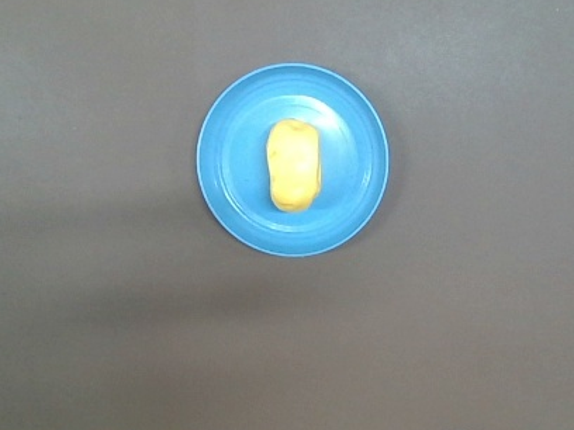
[request] The spot at pixel [435, 49] — depth (centimetres)? Format: JSON
[reply] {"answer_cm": 55.7}
[request] So how far away from us is the spot at pixel [101, 349] in this picture (centimetres)? Format: JSON
[reply] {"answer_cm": 64.0}
[request] Camera distance of the spot at pixel [59, 236] (centimetres)? Format: JSON
[reply] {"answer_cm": 62.0}
[request] Looking at this photo, what's the depth of the spot at pixel [379, 297] (centimetres)? Format: JSON
[reply] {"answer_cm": 60.5}
